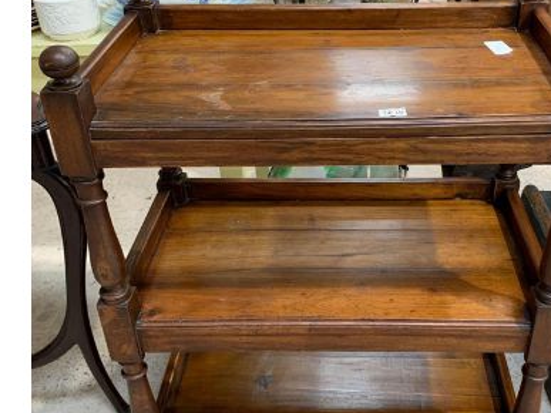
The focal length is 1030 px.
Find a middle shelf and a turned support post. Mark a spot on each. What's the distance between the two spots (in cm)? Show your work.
Middle shelf: at (328, 275), depth ≈ 208.7 cm
Turned support post: at (104, 251), depth ≈ 187.8 cm
Difference across the image ≈ 40.9 cm
Depth difference = 208.7 - 187.8 = 20.9 cm
Total distance = sqrt(difference across the image^2 + depth difference^2) = sqrt(40.9^2 + 20.9^2) = 45.9 cm
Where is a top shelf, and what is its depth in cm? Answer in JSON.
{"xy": [329, 84], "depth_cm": 188.4}
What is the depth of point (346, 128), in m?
1.743
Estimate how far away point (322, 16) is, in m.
2.111
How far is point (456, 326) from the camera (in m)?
1.953
